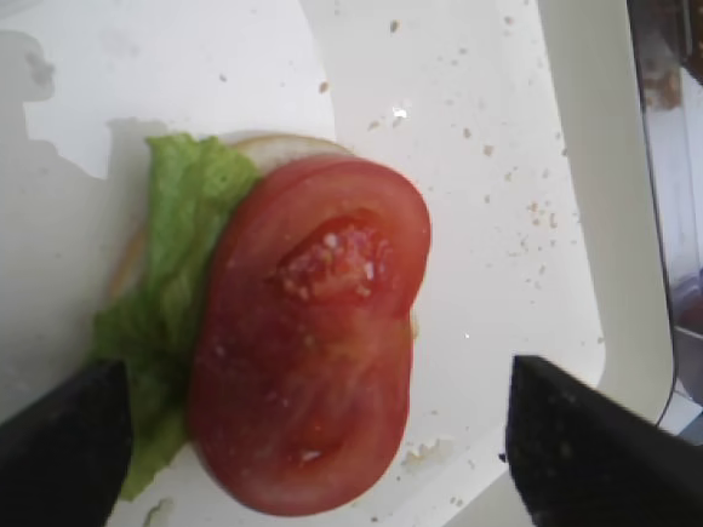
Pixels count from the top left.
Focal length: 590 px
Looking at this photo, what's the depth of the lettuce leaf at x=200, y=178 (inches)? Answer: About 4.9 inches
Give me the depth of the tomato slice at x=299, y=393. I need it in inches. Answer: About 5.7 inches
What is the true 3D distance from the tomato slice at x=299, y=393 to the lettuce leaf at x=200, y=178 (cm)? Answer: About 5.7 centimetres
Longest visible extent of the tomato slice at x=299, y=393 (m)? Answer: About 0.089 metres
